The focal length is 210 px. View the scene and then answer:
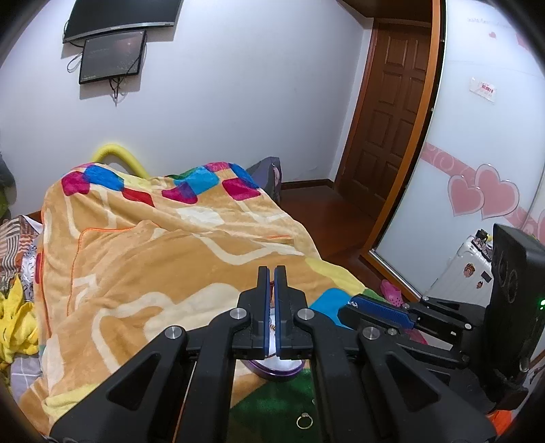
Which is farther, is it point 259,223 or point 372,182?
point 372,182

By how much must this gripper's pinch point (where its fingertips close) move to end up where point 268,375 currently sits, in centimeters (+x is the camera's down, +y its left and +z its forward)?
(14.0, 0.5, 5.8)

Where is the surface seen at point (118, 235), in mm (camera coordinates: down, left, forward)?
(34, 336, 364)

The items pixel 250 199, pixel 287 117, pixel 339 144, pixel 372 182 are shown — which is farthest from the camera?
pixel 339 144

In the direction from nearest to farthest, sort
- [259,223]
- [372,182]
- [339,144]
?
[259,223] < [372,182] < [339,144]

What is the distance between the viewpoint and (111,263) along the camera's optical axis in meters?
0.277

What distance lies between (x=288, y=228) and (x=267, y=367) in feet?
1.451

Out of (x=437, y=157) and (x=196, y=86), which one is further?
(x=196, y=86)

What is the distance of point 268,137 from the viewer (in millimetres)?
1558

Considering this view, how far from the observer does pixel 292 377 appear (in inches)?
7.56

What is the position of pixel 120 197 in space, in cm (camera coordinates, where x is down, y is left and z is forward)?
(-5.8, 39.7, 43.5)

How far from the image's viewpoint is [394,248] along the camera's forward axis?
1110mm

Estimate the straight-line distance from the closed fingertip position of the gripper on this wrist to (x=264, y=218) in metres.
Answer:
0.504

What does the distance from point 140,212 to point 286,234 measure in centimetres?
39.5

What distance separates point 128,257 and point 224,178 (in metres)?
0.478

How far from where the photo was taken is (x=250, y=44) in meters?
1.029

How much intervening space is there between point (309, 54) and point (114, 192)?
1.646 meters

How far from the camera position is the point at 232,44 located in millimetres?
975

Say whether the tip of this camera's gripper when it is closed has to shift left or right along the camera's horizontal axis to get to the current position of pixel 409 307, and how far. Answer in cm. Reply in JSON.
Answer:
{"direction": "right", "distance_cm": 11.1}

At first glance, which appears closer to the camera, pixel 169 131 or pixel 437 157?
pixel 437 157

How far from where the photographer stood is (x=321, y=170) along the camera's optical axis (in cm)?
212.2

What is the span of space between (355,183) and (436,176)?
1141 millimetres

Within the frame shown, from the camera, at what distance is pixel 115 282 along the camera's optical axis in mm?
246

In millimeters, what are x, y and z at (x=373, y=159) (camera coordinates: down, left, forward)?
(-550, -921, 1717)

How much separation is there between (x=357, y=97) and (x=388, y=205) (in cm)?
127.7

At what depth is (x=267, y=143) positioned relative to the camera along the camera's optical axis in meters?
1.587

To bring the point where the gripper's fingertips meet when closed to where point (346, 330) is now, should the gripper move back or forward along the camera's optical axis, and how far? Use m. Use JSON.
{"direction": "back", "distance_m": 0.057}
